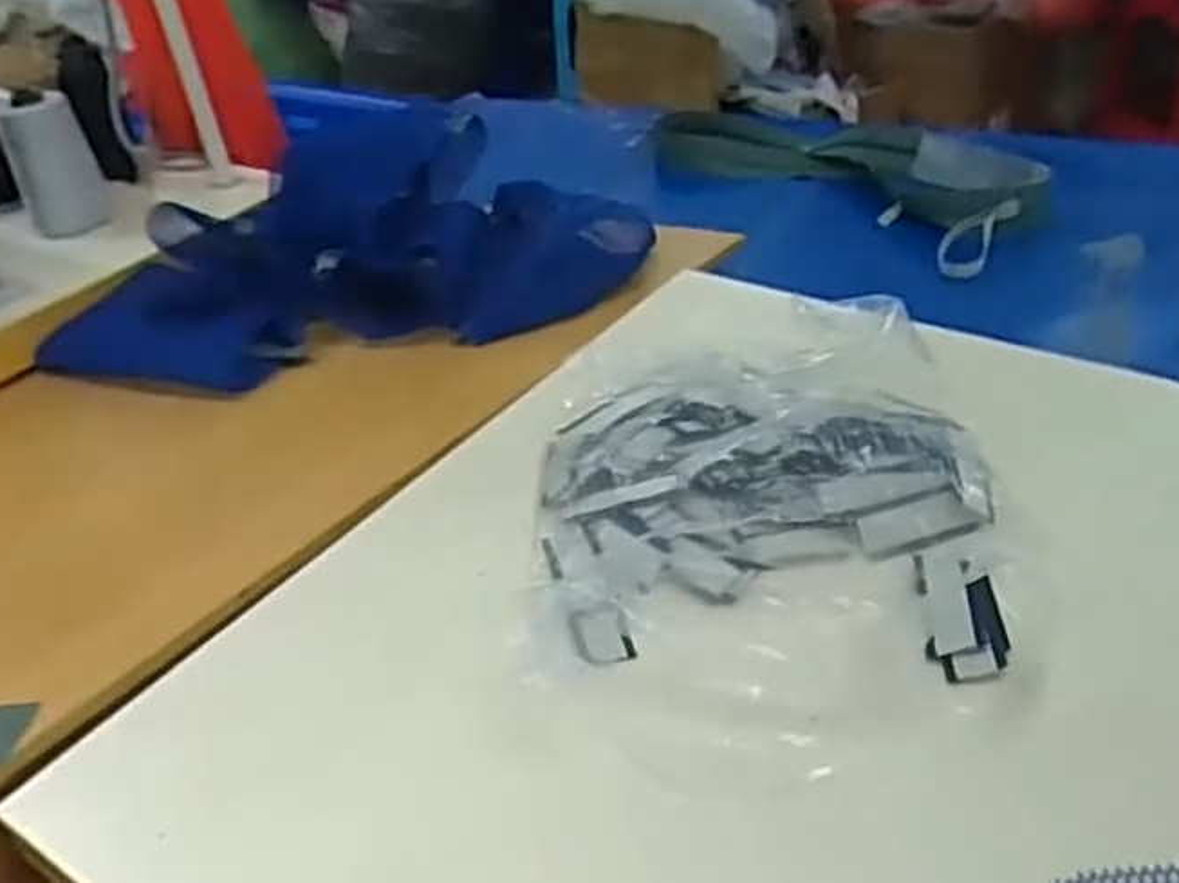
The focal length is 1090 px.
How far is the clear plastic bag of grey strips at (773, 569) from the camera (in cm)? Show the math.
Edge pixels: (801, 300), (801, 783)
True size ~ 23.4 cm
Size in the image = 783 - 300 = 483 px
Distance = focal length * true size / size in the image = 1090 * 23.4 / 483 = 52.8 cm
